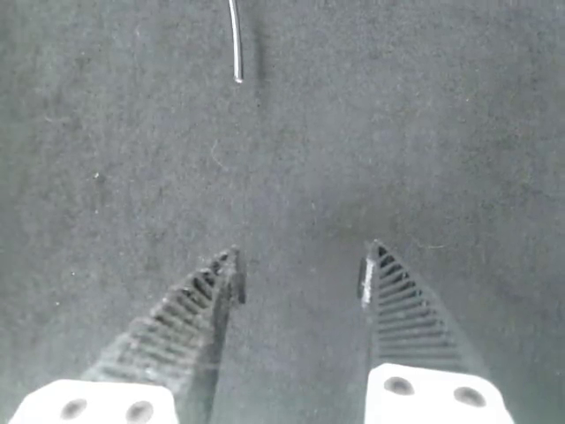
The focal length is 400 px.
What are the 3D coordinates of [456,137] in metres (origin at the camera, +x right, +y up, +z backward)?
(0.079, 0.031, -0.178)

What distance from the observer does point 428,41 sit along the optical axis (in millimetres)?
180

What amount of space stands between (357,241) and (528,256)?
7.6cm

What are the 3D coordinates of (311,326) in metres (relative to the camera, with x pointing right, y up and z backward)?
(0.014, -0.051, -0.171)

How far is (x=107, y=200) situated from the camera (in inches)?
6.70

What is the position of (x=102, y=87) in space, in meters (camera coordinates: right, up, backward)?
(-0.075, 0.051, -0.173)

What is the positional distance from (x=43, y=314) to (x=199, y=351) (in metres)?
0.112

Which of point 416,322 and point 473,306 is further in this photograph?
point 473,306

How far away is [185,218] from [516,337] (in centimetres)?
15.2

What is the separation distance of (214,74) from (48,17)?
75mm

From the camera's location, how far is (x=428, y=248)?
175mm

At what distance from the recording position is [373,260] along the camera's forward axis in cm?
12.1

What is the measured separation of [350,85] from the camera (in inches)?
6.98

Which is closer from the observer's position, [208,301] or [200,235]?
[208,301]

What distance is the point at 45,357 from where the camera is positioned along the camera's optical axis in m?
0.166

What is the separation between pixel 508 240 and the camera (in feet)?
0.580

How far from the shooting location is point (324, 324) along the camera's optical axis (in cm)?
17.1

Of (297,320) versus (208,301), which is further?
(297,320)

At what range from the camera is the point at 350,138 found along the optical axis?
176 mm

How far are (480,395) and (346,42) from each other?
5.89 inches

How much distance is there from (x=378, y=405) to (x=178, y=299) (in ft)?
0.178
